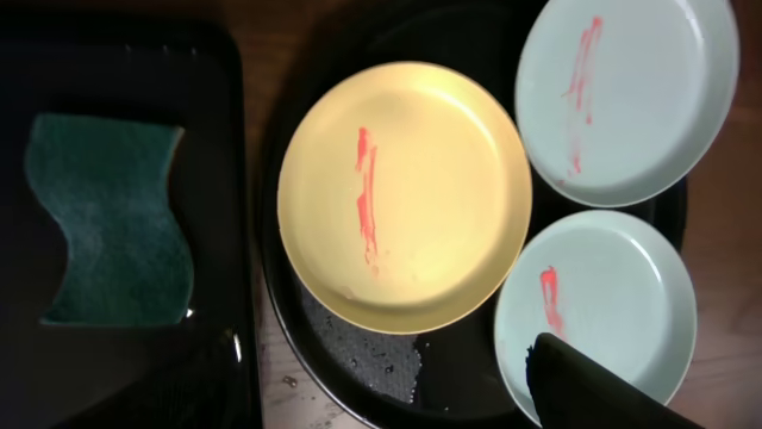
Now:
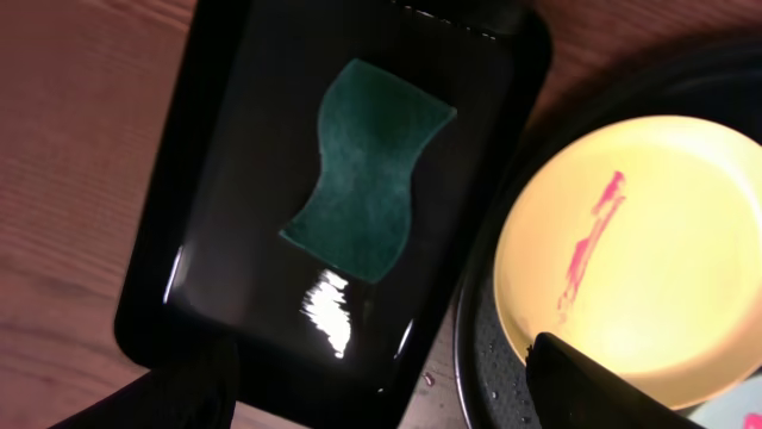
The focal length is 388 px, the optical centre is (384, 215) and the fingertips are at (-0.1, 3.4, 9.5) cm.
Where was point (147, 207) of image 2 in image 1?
out of view
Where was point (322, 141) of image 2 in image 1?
[49, 209]
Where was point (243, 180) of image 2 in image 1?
out of view
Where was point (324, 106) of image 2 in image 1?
[30, 173]
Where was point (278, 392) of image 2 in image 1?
out of view
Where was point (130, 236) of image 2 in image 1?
out of view
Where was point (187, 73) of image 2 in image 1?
out of view
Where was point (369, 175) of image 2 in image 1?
[115, 223]
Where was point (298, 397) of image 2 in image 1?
out of view
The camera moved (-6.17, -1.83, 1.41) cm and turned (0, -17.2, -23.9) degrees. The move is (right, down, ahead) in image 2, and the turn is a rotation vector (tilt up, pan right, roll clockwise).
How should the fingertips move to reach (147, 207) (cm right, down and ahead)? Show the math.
Same point in image 1: out of view, so can't triangulate
Estimated depth ~ 23.0 cm
Right of the camera ~ -14.2 cm
Down from the camera ~ -0.4 cm
From the fingertips = (right, down, depth) - fingertips = (-14.2, -0.4, 23.0) - (-0.1, 3.4, 9.5) = (-14.1, -3.8, 13.5) cm
Between the fingers? no
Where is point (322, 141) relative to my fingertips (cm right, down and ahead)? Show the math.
Same point in image 1: (49, 209)
Lens distortion: small
With the camera's turn undone = (49, 209) rotated by (0, 17.2, 23.9) degrees = (236, 119)
Parallax in x = 236 - 322 = -86 px
Pixels from centre = 236 - 384 = -148 px
Depth = (focal length * move right - pixels from centre * move ahead) / parallax = (388 * (-6.17) - (-148) * 1.41) / (-86) = (-2393.96 - (-208.68)) / (-86) = -2185.28 / (-86) = 25.4 cm
Right of the camera = (x - centre x) * depth / focal length = (322 - 384) * 25.4 / 388 = -4.1 cm
Down from the camera = (y - centre y) * depth / focal length = (141 - 215) * 25.4 / 388 = -4.8 cm
From the fingertips = (right, down, depth) - fingertips = (-4.1, -4.8, 25.4) - (-0.1, 3.4, 9.5) = (-4.0, -8.2, 15.9) cm
Between the fingers? no
